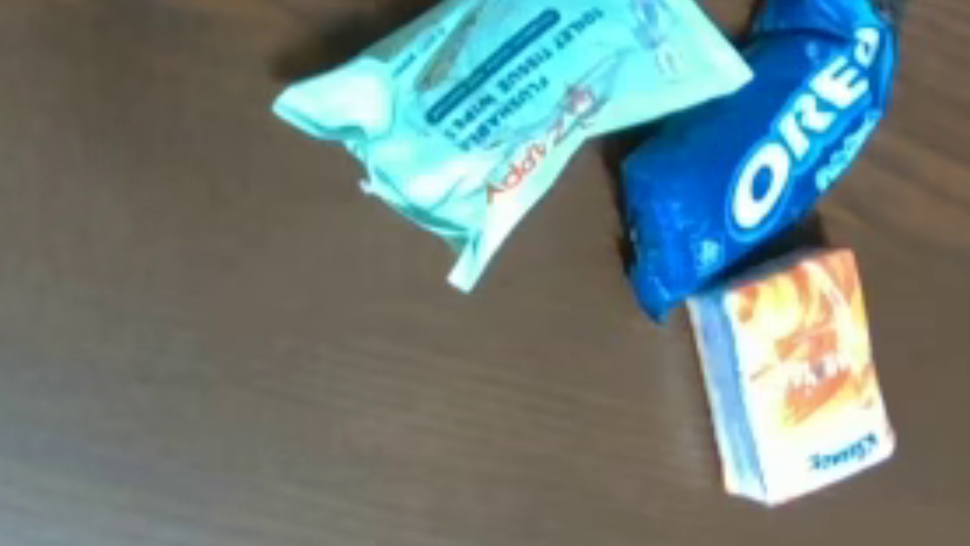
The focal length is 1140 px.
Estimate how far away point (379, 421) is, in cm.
35.3
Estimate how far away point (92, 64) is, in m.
0.32
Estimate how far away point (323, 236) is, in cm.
34.6
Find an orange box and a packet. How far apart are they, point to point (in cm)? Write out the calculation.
Orange box: pixel (782, 337), depth ≈ 36.1 cm
Packet: pixel (572, 43), depth ≈ 31.9 cm
Offset in the image plane ≈ 11.2 cm
Depth offset = 36.1 - 31.9 = 4.2 cm
Straight-line distance = √(offset in the image plane² + depth offset²) = √(11.2² + 4.2²) = 12.0 cm
